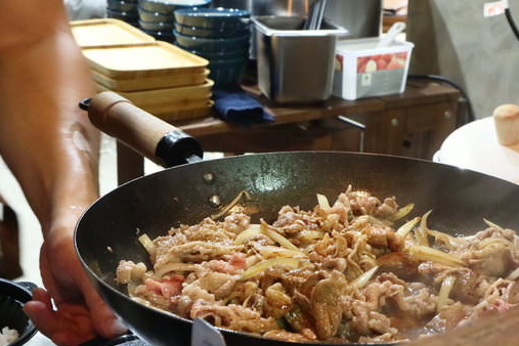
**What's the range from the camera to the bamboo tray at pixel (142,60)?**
About 6.1 feet.

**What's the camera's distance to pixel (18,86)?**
I'd say 4.5 feet.

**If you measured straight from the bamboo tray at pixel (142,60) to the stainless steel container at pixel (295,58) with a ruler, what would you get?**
Around 0.9 feet.

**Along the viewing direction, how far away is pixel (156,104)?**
Around 5.9 feet.

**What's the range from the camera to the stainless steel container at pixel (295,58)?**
About 6.1 feet.

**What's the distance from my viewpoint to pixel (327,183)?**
4.4 feet or so.

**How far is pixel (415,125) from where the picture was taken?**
6.7 feet from the camera.

